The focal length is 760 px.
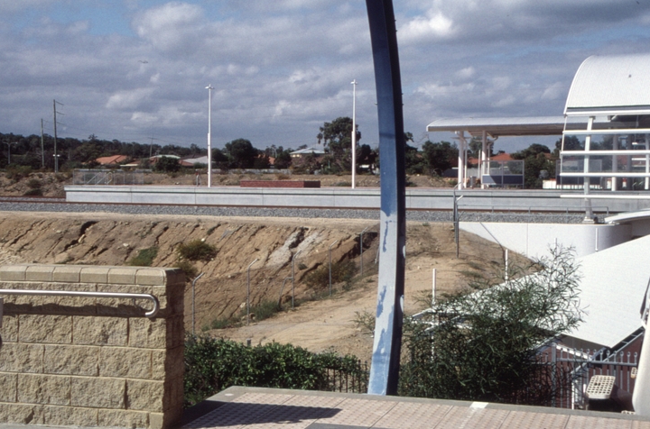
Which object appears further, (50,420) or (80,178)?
(80,178)

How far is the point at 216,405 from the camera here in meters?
7.56

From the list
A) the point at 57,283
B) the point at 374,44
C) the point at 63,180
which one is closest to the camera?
the point at 57,283

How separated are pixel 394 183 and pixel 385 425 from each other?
294cm

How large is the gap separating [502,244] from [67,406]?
83.2 feet

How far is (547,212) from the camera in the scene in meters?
32.7

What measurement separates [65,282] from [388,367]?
362 centimetres

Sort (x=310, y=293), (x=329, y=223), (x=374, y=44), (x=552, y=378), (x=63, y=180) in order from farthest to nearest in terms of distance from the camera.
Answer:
(x=63, y=180), (x=329, y=223), (x=310, y=293), (x=552, y=378), (x=374, y=44)

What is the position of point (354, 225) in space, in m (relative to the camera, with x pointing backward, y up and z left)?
(-33.57, -0.50, -1.30)

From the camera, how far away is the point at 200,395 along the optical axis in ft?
34.3

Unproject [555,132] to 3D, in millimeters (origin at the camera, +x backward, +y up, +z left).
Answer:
(-43813, 4762, -13303)

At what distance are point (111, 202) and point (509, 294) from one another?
37475mm

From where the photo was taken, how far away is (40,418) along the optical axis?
6.90 meters

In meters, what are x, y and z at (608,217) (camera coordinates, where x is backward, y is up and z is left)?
(-27.06, -0.11, -10.12)

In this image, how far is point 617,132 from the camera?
20636 mm

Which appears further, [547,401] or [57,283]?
[547,401]

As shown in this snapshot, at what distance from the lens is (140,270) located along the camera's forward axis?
662cm

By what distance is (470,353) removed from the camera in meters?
9.05

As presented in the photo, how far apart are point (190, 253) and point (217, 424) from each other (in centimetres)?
2756

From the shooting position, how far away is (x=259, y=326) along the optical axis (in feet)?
81.2

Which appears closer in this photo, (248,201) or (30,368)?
(30,368)

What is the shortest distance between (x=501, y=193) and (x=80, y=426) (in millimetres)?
30343

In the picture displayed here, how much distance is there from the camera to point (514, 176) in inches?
1714
